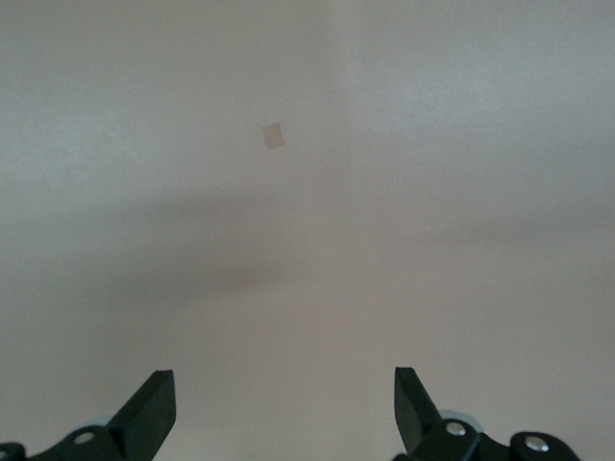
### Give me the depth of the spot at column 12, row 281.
around 536 mm

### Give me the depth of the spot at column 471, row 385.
around 576 mm

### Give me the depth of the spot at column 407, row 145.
around 485 mm

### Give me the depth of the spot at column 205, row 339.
around 559 mm

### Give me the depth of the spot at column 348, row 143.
around 486 mm

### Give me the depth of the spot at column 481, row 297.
around 538 mm

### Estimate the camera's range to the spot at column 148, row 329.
around 555 mm

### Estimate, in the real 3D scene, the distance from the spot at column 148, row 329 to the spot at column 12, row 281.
around 205 mm

